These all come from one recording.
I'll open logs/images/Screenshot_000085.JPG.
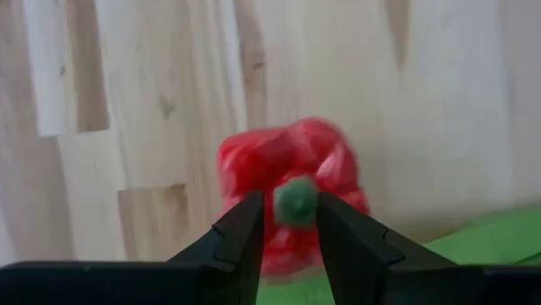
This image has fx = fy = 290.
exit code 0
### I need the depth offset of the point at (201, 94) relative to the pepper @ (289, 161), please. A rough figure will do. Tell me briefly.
Estimated 8 cm.

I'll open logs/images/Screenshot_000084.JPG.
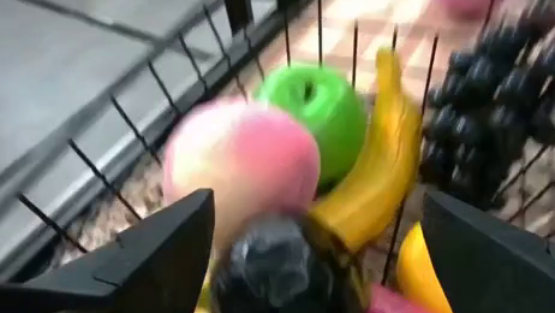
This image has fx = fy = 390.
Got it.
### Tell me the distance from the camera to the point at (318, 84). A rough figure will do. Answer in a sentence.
It's about 24 cm away.

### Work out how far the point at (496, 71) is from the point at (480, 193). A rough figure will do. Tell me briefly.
roughly 7 cm

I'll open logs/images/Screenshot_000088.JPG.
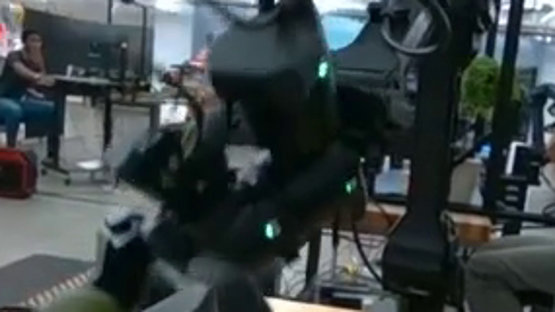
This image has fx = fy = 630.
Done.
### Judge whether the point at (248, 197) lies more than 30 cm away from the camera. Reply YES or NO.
YES

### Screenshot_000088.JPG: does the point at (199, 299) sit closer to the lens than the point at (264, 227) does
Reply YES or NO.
YES

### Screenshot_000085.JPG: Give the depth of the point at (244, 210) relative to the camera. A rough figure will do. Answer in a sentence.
The point at (244, 210) sits about 9 cm away.

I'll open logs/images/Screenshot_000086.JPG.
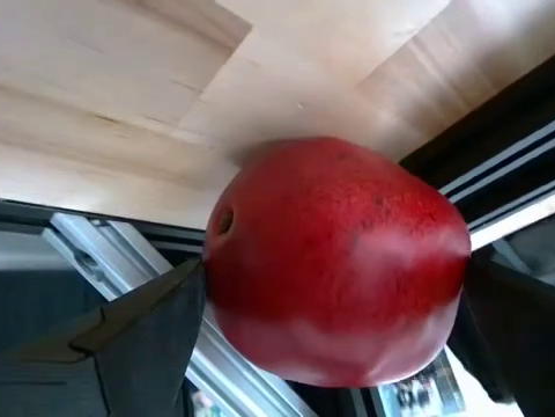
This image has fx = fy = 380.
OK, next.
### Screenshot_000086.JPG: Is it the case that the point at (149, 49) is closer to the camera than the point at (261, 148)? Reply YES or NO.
YES

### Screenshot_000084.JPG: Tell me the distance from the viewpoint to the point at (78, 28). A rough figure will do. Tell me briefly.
About 224 cm from the camera.

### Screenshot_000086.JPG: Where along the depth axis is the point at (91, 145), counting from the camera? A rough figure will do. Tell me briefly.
11 cm.

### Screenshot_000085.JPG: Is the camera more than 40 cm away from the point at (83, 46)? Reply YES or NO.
NO

